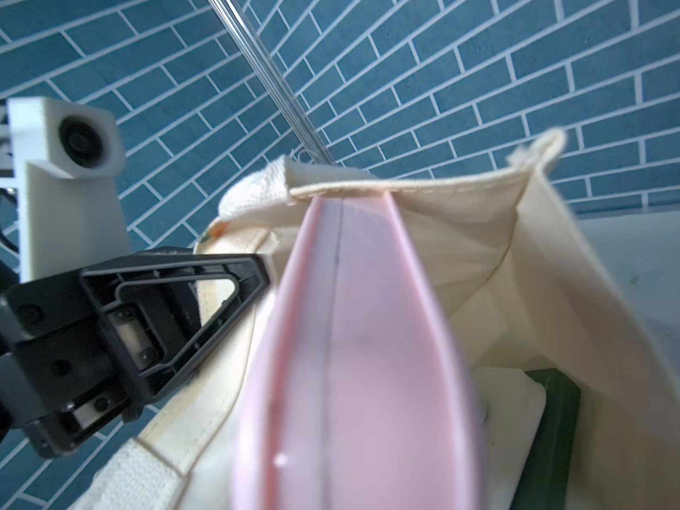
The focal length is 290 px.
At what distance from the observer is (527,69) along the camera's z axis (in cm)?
38.9

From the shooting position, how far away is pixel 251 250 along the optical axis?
0.14m

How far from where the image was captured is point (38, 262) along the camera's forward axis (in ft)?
0.47

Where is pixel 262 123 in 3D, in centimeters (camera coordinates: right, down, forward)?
(-17.1, -27.2, 65.4)

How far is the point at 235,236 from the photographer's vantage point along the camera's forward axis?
0.459 ft

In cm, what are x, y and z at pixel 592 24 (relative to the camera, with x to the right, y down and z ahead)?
(29.5, -25.1, 32.6)

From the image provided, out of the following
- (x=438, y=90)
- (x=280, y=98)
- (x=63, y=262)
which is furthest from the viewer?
(x=280, y=98)

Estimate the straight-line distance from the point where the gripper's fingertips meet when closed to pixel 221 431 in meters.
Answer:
0.08

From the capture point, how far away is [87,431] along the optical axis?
0.442 ft

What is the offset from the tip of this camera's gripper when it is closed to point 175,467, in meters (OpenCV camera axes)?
(-0.076, 0.032, 0.031)

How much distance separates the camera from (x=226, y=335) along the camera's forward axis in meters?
0.14

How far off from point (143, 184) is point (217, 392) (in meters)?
0.49

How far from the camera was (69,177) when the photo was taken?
14.9cm

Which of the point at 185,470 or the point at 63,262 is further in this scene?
the point at 63,262

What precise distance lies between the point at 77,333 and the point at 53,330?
0.01 metres

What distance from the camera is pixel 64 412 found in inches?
5.12

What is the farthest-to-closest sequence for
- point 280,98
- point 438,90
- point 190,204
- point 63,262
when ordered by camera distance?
point 280,98, point 190,204, point 438,90, point 63,262

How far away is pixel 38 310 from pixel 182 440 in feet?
0.26

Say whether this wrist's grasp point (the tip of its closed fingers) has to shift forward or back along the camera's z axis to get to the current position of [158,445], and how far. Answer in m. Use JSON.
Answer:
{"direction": "forward", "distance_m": 0.037}

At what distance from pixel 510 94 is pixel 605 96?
0.11 metres

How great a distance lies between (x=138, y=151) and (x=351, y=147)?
1.350ft

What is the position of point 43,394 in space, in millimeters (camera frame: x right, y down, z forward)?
(-121, 54, 122)

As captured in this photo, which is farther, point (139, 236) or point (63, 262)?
point (139, 236)

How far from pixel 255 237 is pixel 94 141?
0.10m

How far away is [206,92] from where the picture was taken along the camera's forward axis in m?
0.58

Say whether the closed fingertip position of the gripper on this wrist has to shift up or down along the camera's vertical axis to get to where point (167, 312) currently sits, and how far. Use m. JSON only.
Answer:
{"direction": "up", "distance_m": 0.026}

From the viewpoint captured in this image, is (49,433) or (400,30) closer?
(49,433)
